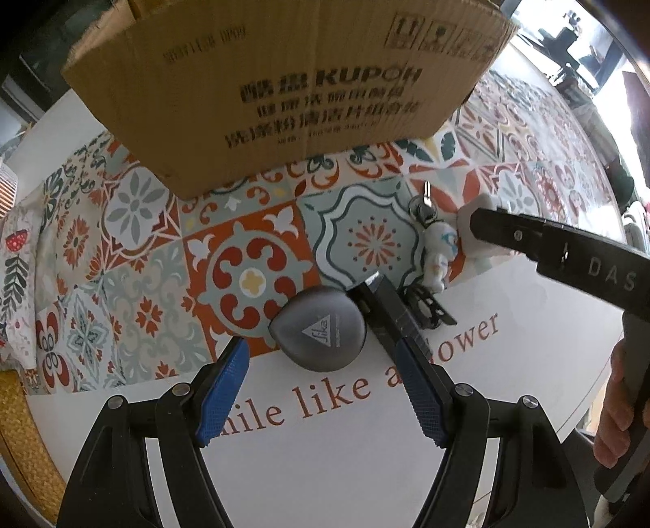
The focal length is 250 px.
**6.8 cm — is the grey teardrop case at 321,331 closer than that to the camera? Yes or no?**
no

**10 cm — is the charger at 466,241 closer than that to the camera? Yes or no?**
no

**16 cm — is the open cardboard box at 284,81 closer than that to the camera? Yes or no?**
yes

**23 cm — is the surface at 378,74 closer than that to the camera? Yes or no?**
yes

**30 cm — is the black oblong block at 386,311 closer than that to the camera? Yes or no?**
yes

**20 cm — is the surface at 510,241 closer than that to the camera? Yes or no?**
yes

